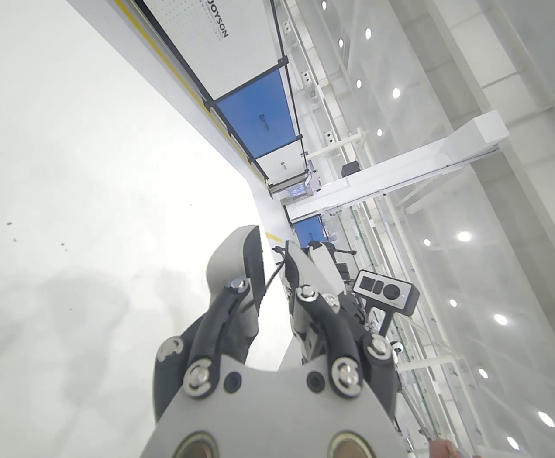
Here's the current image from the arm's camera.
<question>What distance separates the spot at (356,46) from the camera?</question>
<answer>342.8 centimeters</answer>
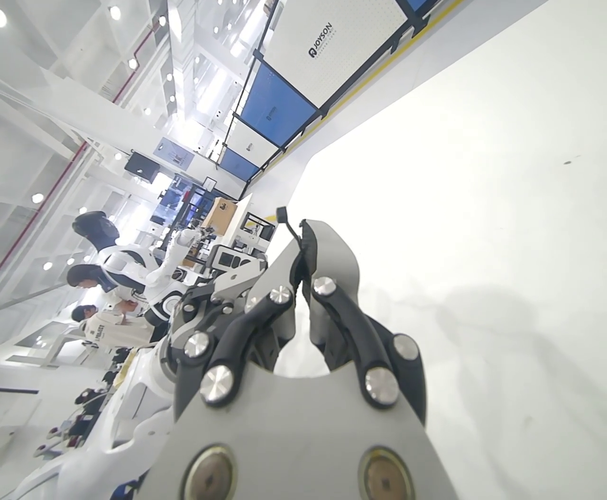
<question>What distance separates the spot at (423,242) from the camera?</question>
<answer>23.3 centimeters</answer>
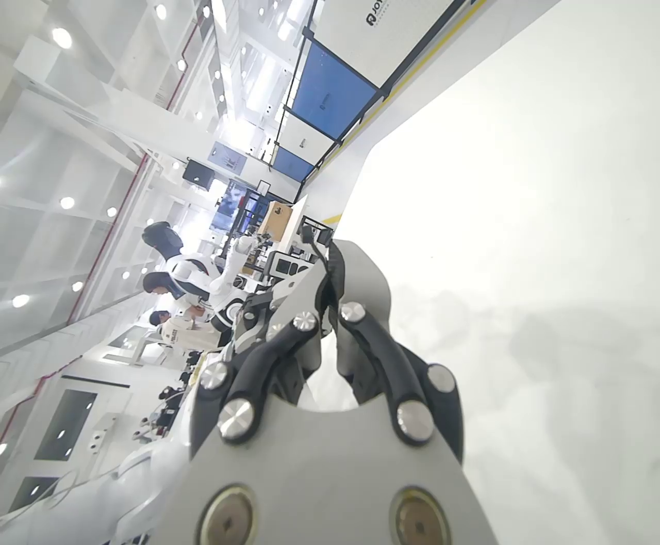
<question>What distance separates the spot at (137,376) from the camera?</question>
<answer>451.5 centimeters</answer>
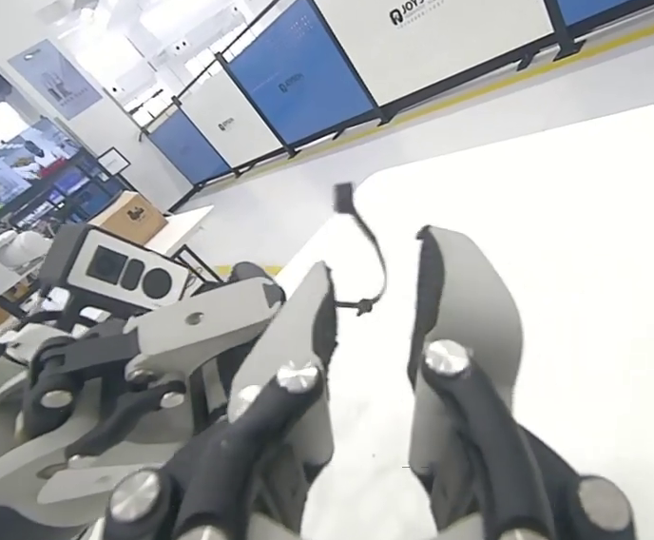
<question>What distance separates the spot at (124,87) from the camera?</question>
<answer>543.6 centimeters</answer>
